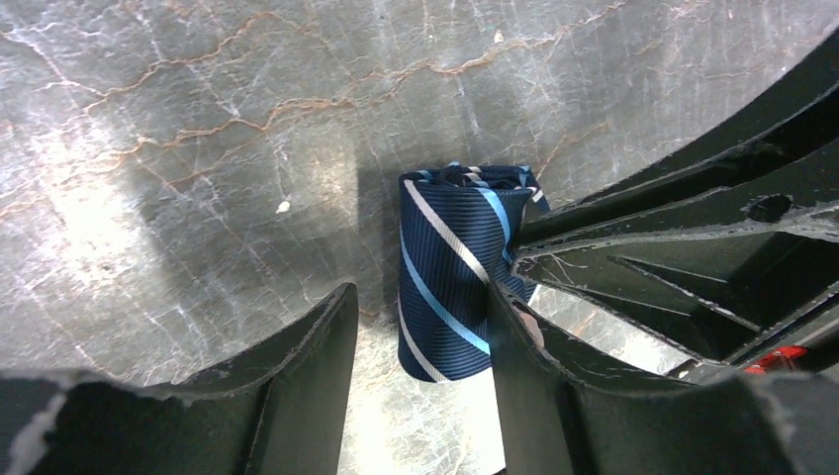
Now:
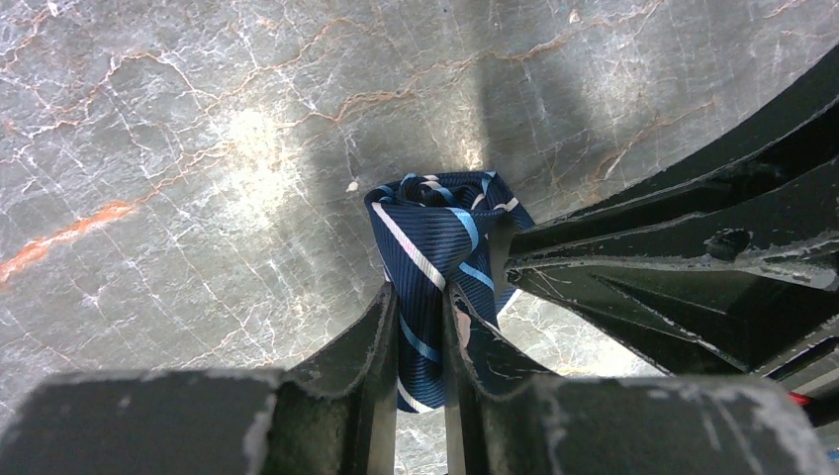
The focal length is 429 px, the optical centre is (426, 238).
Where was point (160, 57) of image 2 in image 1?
[11, 33]
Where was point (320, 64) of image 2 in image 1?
[243, 63]
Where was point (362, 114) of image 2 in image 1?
[294, 123]
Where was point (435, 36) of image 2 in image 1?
[372, 42]
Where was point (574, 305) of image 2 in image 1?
moved
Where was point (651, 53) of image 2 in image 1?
[560, 77]
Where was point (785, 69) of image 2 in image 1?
[651, 98]
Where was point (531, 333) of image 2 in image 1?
hidden
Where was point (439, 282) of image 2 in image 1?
moved
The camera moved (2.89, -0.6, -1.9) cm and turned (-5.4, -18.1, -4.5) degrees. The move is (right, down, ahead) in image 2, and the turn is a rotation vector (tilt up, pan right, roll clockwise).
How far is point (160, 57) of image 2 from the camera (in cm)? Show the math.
Same point in image 1: (11, 33)
Lens distortion: small
Without the rotation = (11, 33) rotated by (5.4, 18.1, 4.5) degrees = (220, 7)
Shift in x = 220 - 160 = 60 px
Pixels from centre = 220 - 426 = -206 px
Depth = (focal length × move right - pixels from centre × move ahead) / shift = (429 × 2.89 - (-206) × (-1.9)) / 60 = (1239.81 - 391.4) / 60 = 848.41 / 60 = 14.1 cm
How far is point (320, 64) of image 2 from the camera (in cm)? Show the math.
Same point in image 1: (243, 63)
Lens distortion: small
Without the rotation = (243, 63) rotated by (5.4, 18.1, 4.5) degrees = (399, 21)
Shift in x = 399 - 320 = 79 px
Pixels from centre = 399 - 426 = -27 px
Depth = (focal length × move right - pixels from centre × move ahead) / shift = (429 × 2.89 - (-27) × (-1.9)) / 79 = (1239.81 - 51.3) / 79 = 1188.51 / 79 = 15.0 cm
